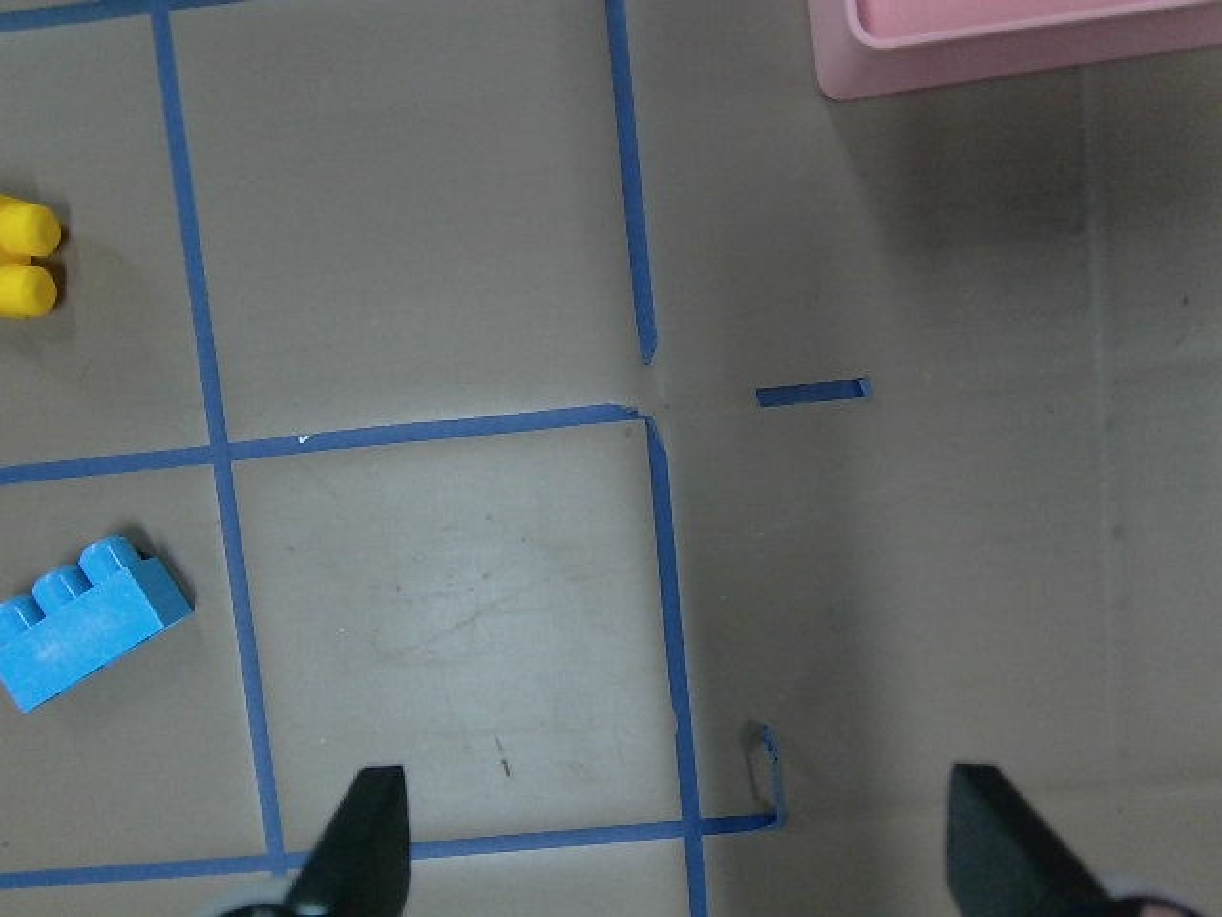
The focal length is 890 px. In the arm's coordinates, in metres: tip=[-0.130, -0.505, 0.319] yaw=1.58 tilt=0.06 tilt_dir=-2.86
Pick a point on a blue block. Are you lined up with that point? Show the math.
Blue block: pixel (90, 612)
Going straight down, the gripper lands at: (653, 533)
Error right in the image ≈ -0.299 m
Error up in the image ≈ -0.031 m
Image right, in the arm's axes = (cos(yaw), sin(yaw)) = (cos(1.58), sin(1.58)) = (-0.009, 1.000)
Image up, in the arm's axes = (-sin(yaw), cos(yaw)) = (-1.000, -0.009)
Move = error right · image right + error up · image up = -0.299 · (-0.009, 1.000) + (-0.031) · (-1.000, -0.009) = (0.034, -0.299) m
Target = tip + move = (-0.130, -0.505) + (0.034, -0.299) = (-0.096, -0.804) m
Distance to move = √(0.034² + (-0.299)²) = 0.301 m
Lined up (within 0.02 m)? 0.301 ≥ 0.02, so no
